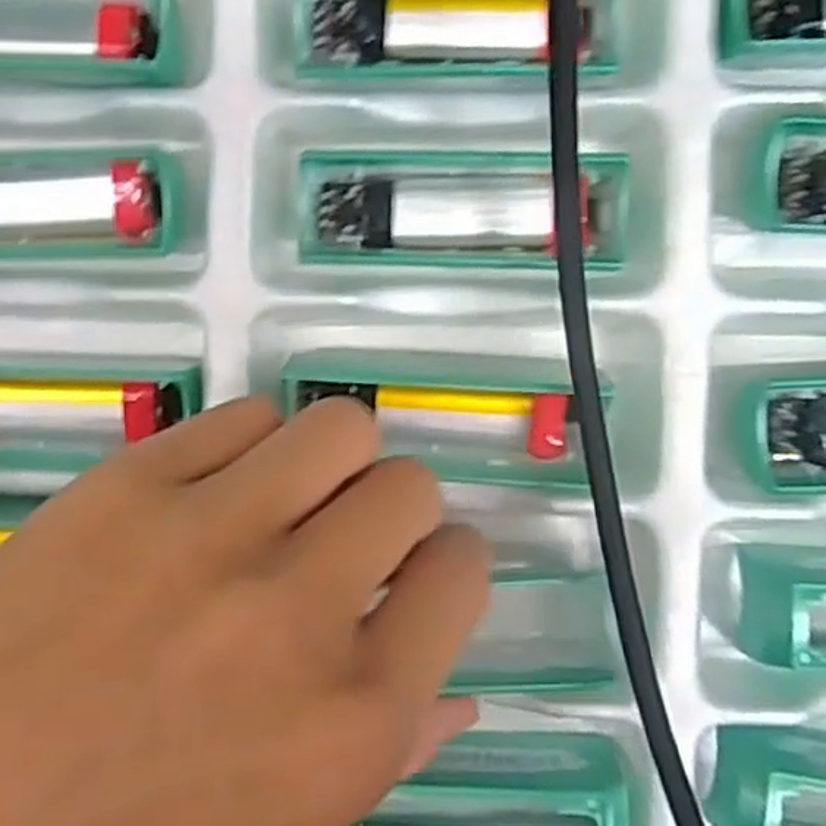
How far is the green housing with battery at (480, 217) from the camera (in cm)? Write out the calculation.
Opposite edges: (301, 207), (622, 211)
Actual size ≈ 8.1 cm
Apparent size = sqrt((622 - 301)^2 + (211 - 207)^2) = 321 px
Focal length ≈ 910 px
Distance from the camera = focal length * actual size / apparent size = 910 * 8.1 / 321 = 23.0 cm
